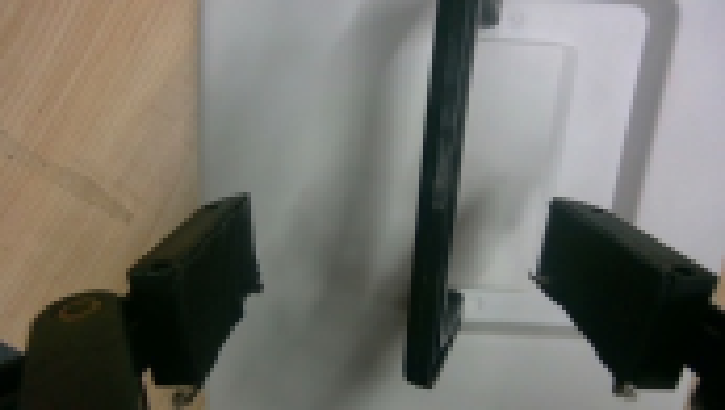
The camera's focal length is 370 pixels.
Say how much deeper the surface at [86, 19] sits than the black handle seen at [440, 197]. Roughly 5.2 cm
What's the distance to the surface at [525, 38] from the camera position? Roughly 13.6 cm
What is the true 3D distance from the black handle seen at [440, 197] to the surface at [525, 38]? Roughly 8.9 cm
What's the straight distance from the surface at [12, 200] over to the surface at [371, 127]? Roughly 14.9 cm
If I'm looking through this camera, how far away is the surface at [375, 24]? Roughly 13.6 cm
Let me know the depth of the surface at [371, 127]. Roughly 14.3 cm
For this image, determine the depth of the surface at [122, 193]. Roughly 14.9 cm
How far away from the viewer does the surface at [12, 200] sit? Roughly 15.0 cm
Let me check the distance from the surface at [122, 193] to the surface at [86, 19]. Roughly 6.6 cm
